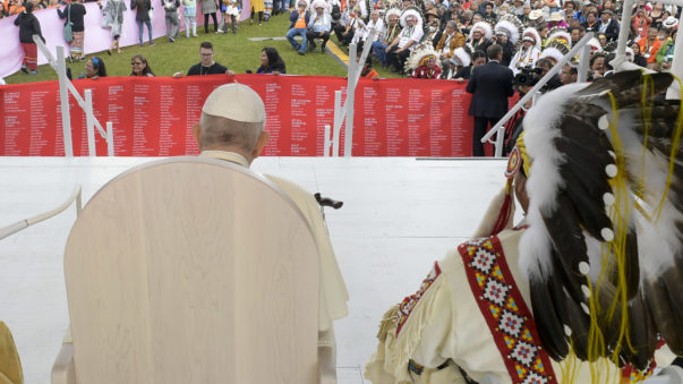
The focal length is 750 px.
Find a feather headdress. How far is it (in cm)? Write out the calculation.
Pixel: (628, 221)
Opposite edges: (619, 73), (641, 367)
Size in the image = √((641 - 619)² + (367 - 73)²) = 295 px
Actual size ≈ 75.4 cm
Depth = focal length · actual size / size in the image = 750 · 75.4 / 295 = 191.7 cm
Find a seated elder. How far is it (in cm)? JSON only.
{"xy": [564, 283], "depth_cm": 194.3}
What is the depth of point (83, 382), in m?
2.01
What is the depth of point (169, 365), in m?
1.98
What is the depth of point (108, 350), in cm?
196.8
